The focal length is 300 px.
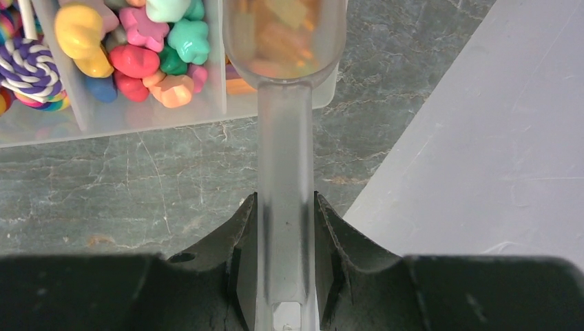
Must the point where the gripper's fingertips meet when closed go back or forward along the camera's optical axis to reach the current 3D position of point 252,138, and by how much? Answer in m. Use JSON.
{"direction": "forward", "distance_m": 0.107}

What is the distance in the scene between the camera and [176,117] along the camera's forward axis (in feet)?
0.57

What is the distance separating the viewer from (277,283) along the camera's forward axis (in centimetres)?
12.1

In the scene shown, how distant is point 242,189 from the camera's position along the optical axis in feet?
0.93

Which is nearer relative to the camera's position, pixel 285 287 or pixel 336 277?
pixel 336 277

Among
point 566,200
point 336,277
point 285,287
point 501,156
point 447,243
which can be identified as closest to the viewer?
point 336,277

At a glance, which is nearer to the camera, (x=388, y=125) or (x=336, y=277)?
(x=336, y=277)

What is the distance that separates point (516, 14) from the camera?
31.2 cm

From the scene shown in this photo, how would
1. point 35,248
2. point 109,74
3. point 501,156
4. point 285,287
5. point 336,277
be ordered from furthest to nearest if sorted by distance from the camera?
point 501,156, point 35,248, point 109,74, point 285,287, point 336,277

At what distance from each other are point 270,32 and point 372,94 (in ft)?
0.64

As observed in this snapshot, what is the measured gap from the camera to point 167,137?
0.22 meters

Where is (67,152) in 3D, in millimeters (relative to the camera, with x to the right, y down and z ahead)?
(-149, -10, 197)

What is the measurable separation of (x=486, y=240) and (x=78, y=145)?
36.3 cm

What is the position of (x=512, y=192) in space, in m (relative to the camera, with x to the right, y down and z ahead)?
(0.217, 0.025, 0.288)

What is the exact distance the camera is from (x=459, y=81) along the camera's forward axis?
0.34 metres

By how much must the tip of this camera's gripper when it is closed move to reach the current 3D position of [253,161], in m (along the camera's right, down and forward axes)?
(-0.032, -0.021, 0.121)

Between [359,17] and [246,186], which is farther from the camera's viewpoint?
[246,186]

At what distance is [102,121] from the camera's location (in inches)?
6.40

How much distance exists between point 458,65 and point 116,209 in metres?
0.36

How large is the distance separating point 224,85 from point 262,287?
11.0cm

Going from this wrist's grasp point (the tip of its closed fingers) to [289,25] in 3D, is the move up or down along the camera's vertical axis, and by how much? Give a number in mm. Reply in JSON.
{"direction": "up", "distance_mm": 72}

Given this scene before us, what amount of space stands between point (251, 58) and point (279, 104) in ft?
0.07

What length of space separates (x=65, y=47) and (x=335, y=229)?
13.7 centimetres

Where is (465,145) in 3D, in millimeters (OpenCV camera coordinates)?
(197, -24, 334)

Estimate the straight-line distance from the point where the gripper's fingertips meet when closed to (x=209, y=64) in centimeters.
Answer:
9.0

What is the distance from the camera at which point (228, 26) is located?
0.12m

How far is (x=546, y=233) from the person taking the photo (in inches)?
10.34
